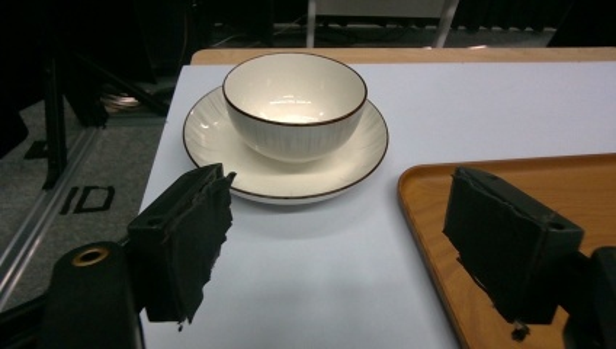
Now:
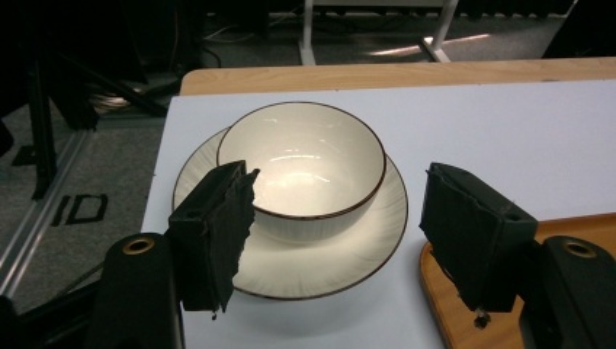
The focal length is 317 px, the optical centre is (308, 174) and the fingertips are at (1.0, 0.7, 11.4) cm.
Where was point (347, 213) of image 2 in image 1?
[331, 123]
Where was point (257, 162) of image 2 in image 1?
[257, 105]
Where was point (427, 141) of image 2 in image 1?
[412, 103]
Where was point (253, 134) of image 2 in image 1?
[253, 80]
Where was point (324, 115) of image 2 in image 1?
[317, 65]
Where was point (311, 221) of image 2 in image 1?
[301, 127]
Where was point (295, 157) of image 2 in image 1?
[291, 103]
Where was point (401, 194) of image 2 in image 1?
[383, 133]
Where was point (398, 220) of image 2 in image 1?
[378, 151]
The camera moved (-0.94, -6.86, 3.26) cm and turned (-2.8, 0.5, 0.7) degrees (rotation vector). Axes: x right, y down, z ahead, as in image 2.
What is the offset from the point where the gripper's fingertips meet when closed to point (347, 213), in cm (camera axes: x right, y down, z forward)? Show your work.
Match in image 1: (331, 123)
Lens distortion: small
Corrected for the turn = (331, 123) rotated by (2.8, -0.5, -0.7) degrees = (328, 107)
Disparity in y = 107 - 213 = -106 px
Pixels from centre = 107 - 174 = -67 px
Depth = (focal length · move down - pixels from centre · move ahead) / disparity = (317 · (-6.86) - (-67) · 3.26) / (-106) = (-2174.62 - (-218.42)) / (-106) = -1956.2 / (-106) = 18.5 cm
Right of the camera = (x - centre x) · depth / focal length = (347 - 308) · 18.5 / 317 = 2.3 cm
Down from the camera = (y - centre y) · depth / focal length = (213 - 174) · 18.5 / 317 = 2.3 cm
From the fingertips = (right, down, depth) - fingertips = (2.3, 2.3, 18.5) - (1.0, 0.7, 11.4) = (1.3, 1.6, 7.1) cm
Between the fingers? no
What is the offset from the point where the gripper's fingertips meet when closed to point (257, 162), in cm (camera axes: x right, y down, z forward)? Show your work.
Match in image 1: (257, 105)
Lens distortion: small
Corrected for the turn = (257, 105) rotated by (2.8, -0.5, -0.7) degrees = (253, 89)
Disparity in y = 89 - 162 = -73 px
Pixels from centre = 89 - 174 = -85 px
Depth = (focal length · move down - pixels from centre · move ahead) / disparity = (317 · (-6.86) - (-85) · 3.26) / (-73) = (-2174.62 - (-277.1)) / (-73) = -1897.52 / (-73) = 26.0 cm
Right of the camera = (x - centre x) · depth / focal length = (257 - 308) · 26.0 / 317 = -4.2 cm
Down from the camera = (y - centre y) · depth / focal length = (162 - 174) · 26.0 / 317 = -1.0 cm
From the fingertips = (right, down, depth) - fingertips = (-4.2, -1.0, 26.0) - (1.0, 0.7, 11.4) = (-5.2, -1.7, 14.6) cm
Between the fingers? no
